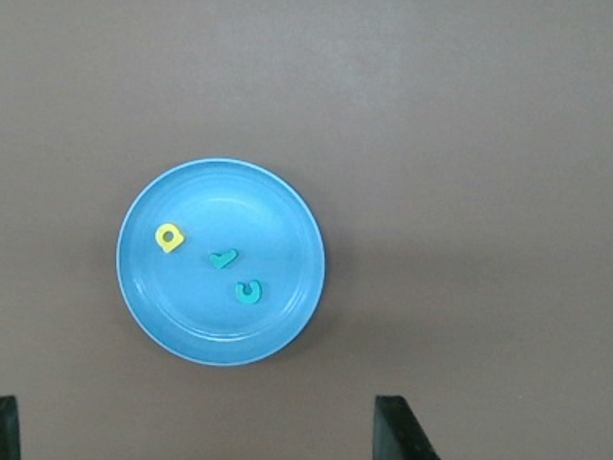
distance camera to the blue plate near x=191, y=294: 59.2cm
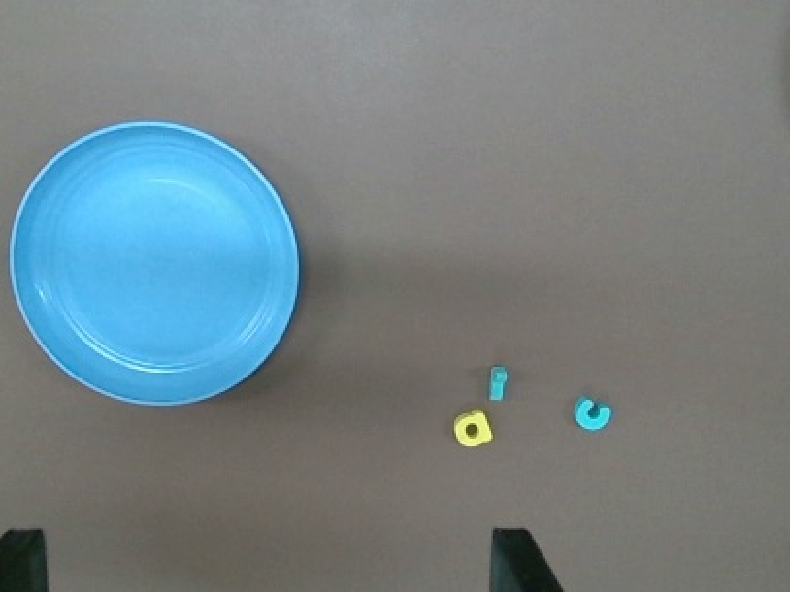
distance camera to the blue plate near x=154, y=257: 53.5cm
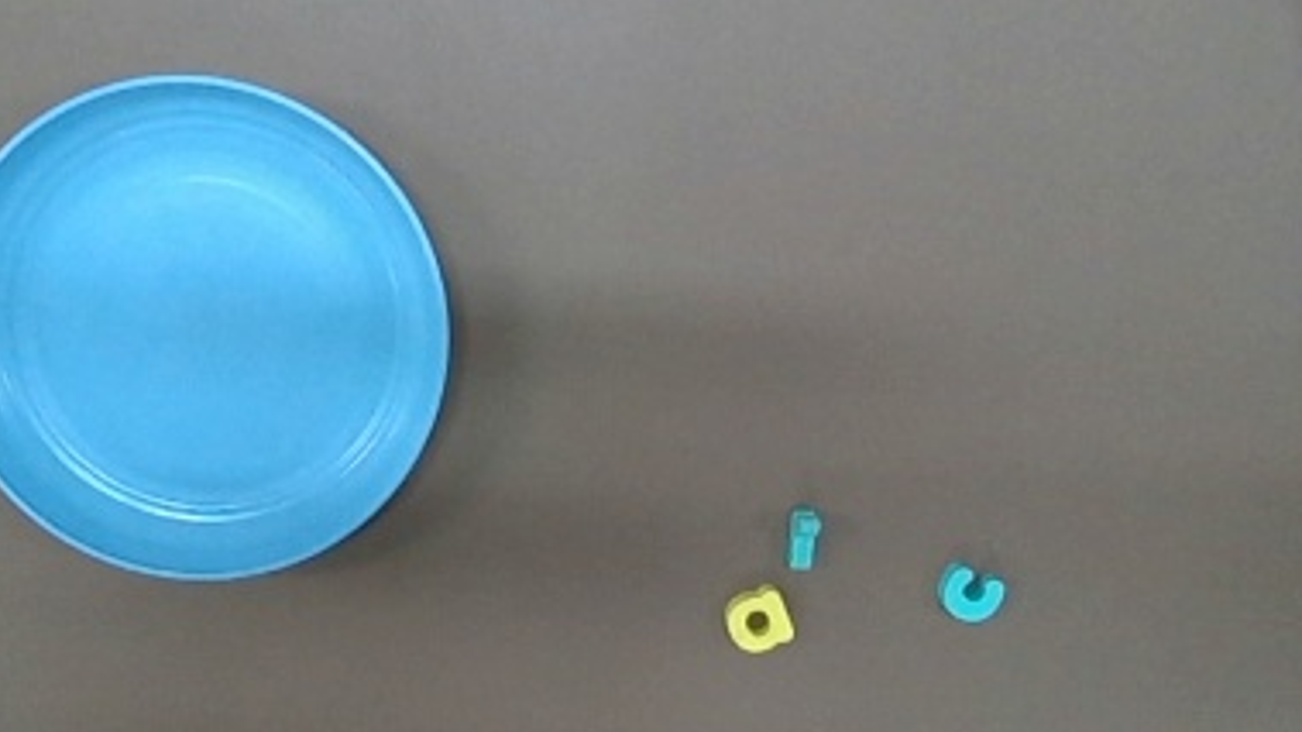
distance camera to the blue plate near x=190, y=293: 53.0cm
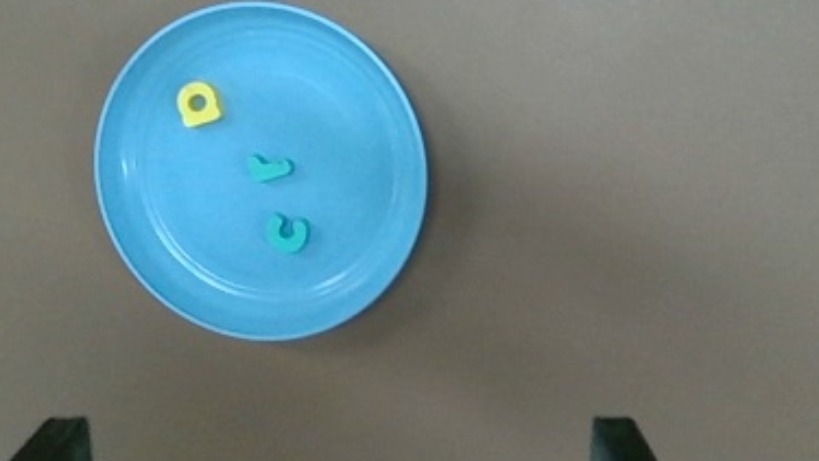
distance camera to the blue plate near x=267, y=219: 51.3cm
